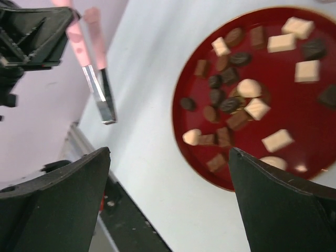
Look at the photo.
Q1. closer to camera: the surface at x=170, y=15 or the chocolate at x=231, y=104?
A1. the chocolate at x=231, y=104

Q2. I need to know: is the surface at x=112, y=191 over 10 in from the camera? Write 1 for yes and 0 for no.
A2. 1

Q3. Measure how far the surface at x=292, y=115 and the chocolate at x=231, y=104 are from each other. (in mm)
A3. 94 mm

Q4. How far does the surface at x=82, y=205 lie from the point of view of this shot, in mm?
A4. 104 mm

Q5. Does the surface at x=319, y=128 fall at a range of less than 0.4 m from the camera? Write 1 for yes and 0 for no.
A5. 1

